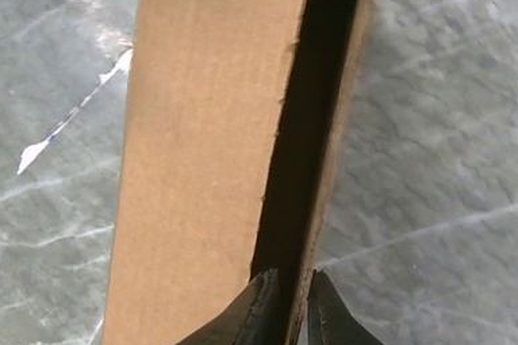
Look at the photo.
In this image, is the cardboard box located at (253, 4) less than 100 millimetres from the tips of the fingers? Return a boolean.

true

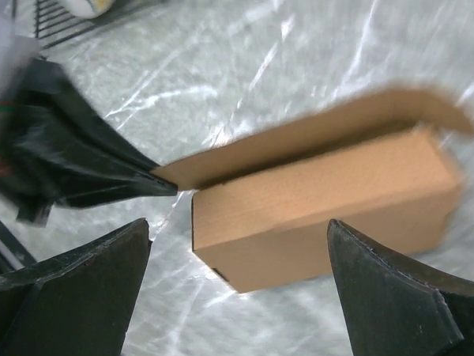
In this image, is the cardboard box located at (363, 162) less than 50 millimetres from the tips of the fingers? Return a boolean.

false

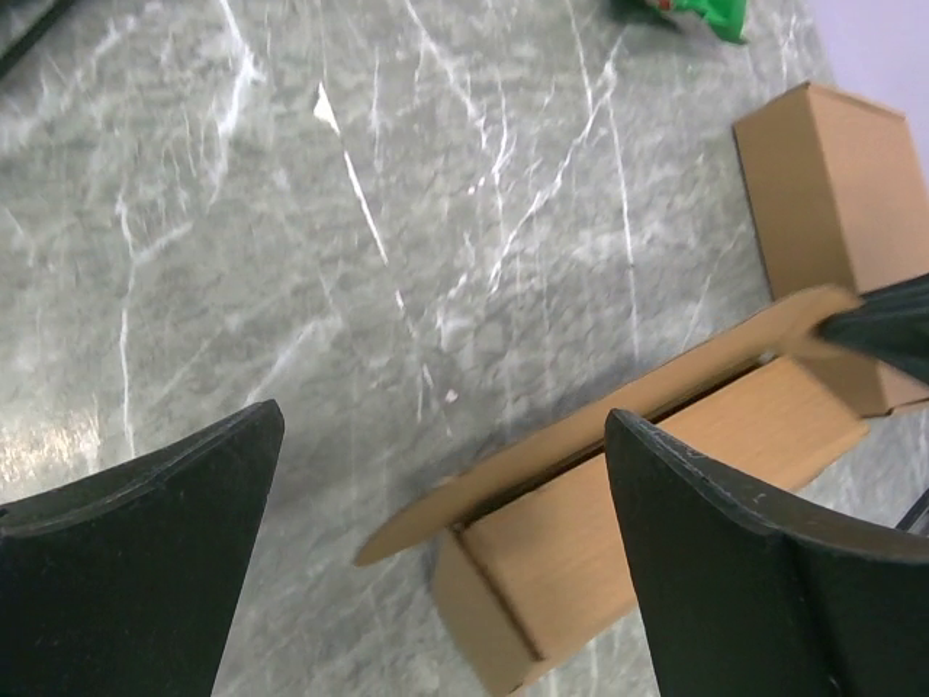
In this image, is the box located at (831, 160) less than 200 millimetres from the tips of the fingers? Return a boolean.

false

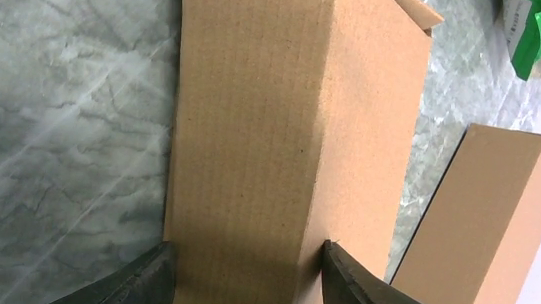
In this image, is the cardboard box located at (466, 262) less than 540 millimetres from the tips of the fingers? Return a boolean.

true

